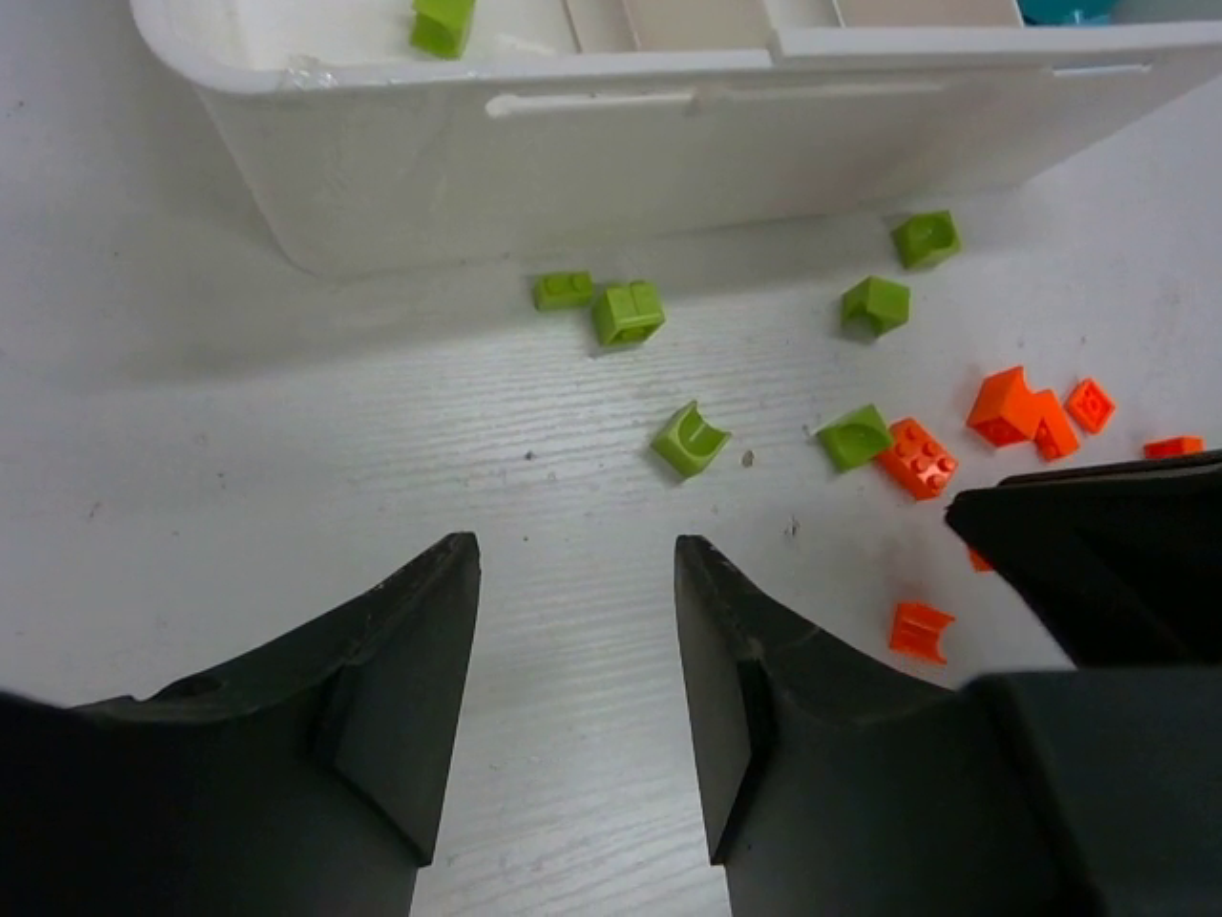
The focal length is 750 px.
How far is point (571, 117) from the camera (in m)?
0.15
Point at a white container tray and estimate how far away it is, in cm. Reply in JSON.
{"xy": [592, 123], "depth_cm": 16.0}
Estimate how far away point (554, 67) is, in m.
0.14
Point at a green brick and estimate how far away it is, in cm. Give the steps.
Position in the image: (860, 438)
Opposite edges: (829, 455), (884, 423)
Size in pixels = sqrt((884 - 829)^2 + (455 - 423)^2) = 64 px
Actual size ≈ 2.0 cm
Depth = focal length * actual size / size in pixels = 750 * 2.0 / 64 = 23.4 cm
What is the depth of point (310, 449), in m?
0.20
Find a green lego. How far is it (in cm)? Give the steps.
Position in the image: (690, 444)
Opposite edges: (670, 422), (711, 460)
Size in pixels = sqrt((711 - 670)^2 + (460 - 422)^2) = 56 px
Actual size ≈ 1.7 cm
Depth = focal length * actual size / size in pixels = 750 * 1.7 / 56 = 22.8 cm
